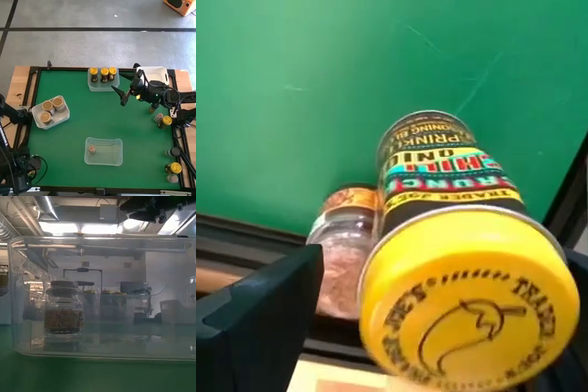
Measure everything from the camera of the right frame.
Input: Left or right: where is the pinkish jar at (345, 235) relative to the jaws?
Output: Left
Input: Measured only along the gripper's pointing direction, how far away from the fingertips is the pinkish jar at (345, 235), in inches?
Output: 1.2 inches
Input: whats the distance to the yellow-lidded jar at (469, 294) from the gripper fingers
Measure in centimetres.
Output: 3.5 centimetres
